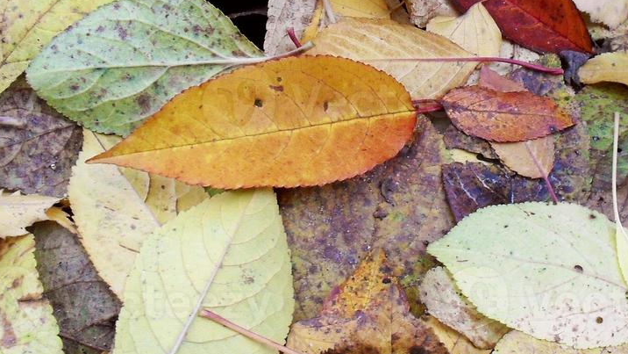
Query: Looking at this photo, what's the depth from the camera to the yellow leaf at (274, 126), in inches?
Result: I'd estimate 10.4 in.
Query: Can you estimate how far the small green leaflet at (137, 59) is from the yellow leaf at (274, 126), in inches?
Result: Estimated: 1.6 in.
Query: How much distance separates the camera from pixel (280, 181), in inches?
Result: About 10.3 in.
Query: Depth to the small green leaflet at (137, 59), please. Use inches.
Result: Roughly 10.8 in from the viewpoint.
